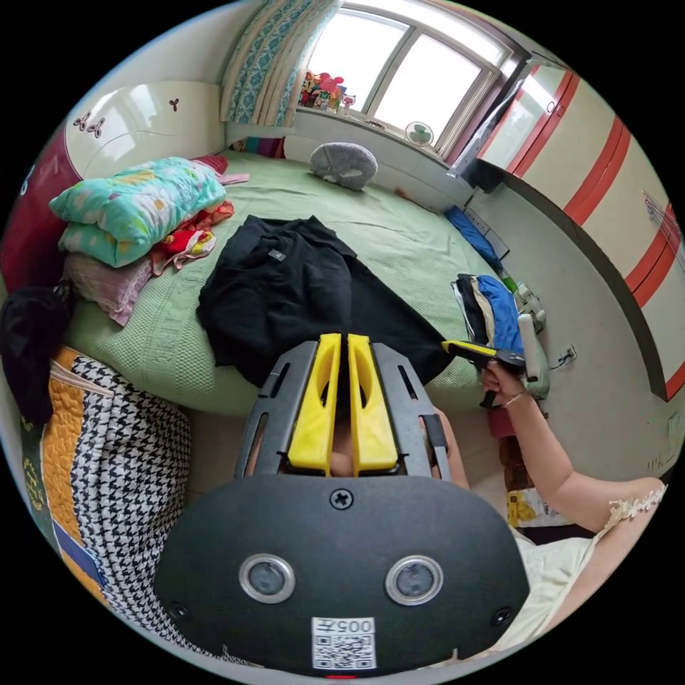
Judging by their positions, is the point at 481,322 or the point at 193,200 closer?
the point at 193,200

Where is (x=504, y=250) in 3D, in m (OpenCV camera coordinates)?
(1.127, -0.661, 1.051)

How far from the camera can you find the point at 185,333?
283mm

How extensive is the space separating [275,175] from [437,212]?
1.24m

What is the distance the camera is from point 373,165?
0.81 metres

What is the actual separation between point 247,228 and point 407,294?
1.476 feet

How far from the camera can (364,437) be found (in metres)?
0.07

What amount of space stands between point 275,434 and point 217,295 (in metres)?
0.32

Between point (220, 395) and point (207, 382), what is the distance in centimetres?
3.1

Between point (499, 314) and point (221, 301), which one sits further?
point (499, 314)

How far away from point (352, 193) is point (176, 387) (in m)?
1.13

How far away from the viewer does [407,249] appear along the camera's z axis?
67.6cm

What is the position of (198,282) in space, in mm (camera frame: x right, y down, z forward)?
(-303, -129, 336)

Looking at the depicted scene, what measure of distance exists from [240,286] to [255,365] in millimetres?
140

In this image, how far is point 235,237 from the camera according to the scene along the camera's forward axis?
35.2cm

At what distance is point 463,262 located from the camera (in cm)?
85.3

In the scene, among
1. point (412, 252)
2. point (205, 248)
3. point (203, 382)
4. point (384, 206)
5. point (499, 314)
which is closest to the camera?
point (203, 382)

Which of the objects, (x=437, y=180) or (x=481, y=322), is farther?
(x=437, y=180)

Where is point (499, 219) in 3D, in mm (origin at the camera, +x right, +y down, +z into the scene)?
(1155, -929, 1039)

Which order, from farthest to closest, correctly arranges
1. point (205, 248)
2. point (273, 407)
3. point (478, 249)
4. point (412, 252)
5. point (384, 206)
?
1. point (478, 249)
2. point (384, 206)
3. point (412, 252)
4. point (205, 248)
5. point (273, 407)

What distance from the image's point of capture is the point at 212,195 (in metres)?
0.36

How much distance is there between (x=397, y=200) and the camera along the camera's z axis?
1.10m

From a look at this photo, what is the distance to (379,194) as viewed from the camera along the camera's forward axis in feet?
3.43
